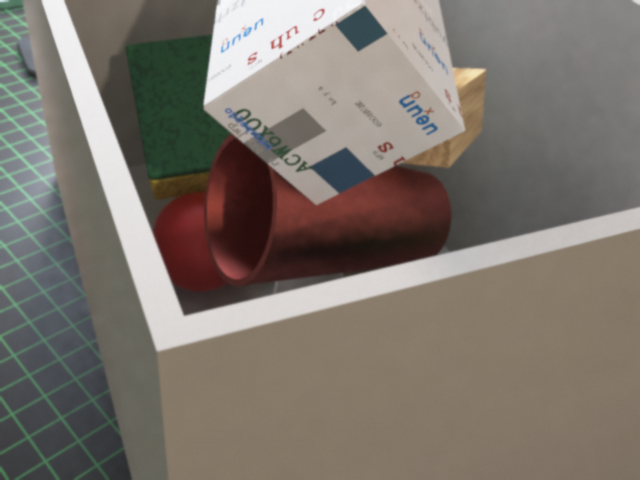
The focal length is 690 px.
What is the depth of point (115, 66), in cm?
49.0
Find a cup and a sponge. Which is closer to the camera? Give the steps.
Cup: pixel (314, 232), depth ≈ 28.8 cm
Sponge: pixel (175, 113), depth ≈ 42.5 cm
Depths: 28.8 < 42.5
Closer: cup
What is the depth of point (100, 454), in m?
0.359
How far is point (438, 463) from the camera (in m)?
0.229
